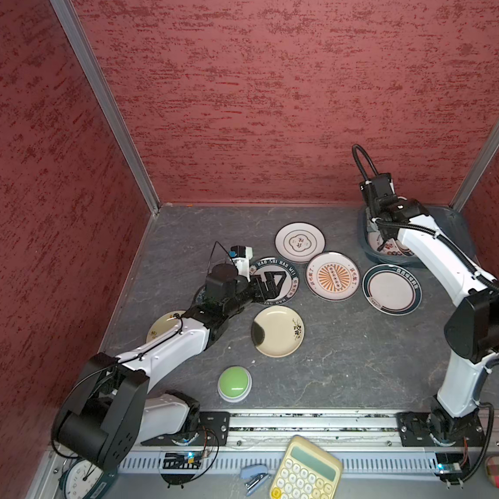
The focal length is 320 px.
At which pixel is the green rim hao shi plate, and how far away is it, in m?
(289, 288), 0.998 m
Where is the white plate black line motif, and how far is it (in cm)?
(299, 241), 112.7 cm
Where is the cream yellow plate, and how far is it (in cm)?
(284, 329), 91.7 cm
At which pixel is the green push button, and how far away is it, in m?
(234, 383), 0.801 m
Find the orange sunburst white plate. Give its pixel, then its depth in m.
(329, 274), 1.036 m
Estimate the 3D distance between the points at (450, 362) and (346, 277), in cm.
45.5
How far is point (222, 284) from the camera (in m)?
0.65
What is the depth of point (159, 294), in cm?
99.1
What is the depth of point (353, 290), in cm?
99.3
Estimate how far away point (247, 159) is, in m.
1.11
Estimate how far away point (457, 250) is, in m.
0.54
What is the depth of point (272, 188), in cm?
122.0
